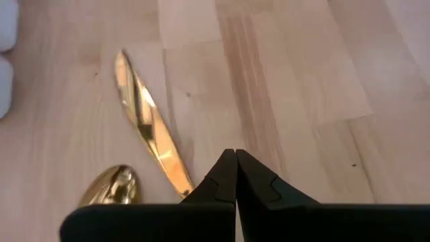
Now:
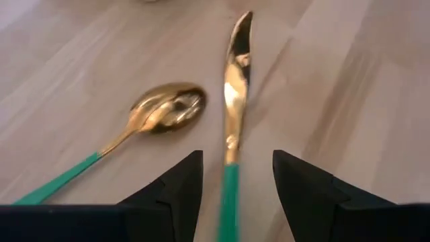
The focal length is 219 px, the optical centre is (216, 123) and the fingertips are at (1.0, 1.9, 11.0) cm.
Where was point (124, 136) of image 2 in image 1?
out of view
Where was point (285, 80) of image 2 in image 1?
[188, 97]
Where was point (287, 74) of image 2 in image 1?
[186, 91]
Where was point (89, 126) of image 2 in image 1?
out of view
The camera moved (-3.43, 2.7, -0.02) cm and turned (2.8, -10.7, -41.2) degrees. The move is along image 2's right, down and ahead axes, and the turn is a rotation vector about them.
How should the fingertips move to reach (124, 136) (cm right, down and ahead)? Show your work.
In image 1: out of view, so can't triangulate
Estimated depth: about 13.2 cm
Right of the camera = (x - centre x) * depth / focal length = (124 - 216) * 13.2 / 219 = -5.5 cm
Down from the camera = (y - centre y) * depth / focal length = (136 - 123) * 13.2 / 219 = 0.8 cm
From the fingertips = (right, down, depth) - fingertips = (-5.5, 0.8, 13.2) - (1.0, 1.9, 11.0) = (-6.5, -1.1, 2.2) cm
Is that point where the fingertips would close? no
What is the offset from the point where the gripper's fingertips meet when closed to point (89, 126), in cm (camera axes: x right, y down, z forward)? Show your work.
In image 1: out of view, so can't triangulate
Estimated depth: about 13.5 cm
Right of the camera: about -8.0 cm
Down from the camera: about 0.2 cm
From the fingertips = (right, down, depth) - fingertips = (-8.0, 0.2, 13.5) - (1.0, 1.9, 11.0) = (-9.0, -1.7, 2.5) cm
Is that point where the fingertips would close? no
